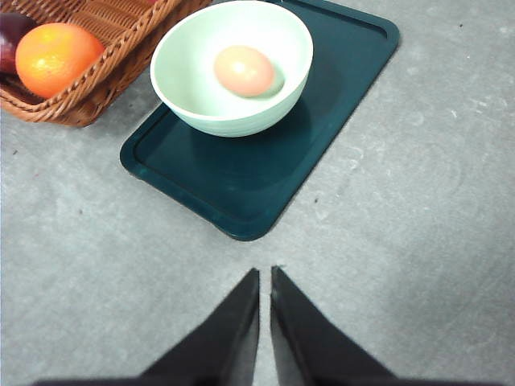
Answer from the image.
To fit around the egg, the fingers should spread 5.6 cm.
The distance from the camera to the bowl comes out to 33.3 cm.
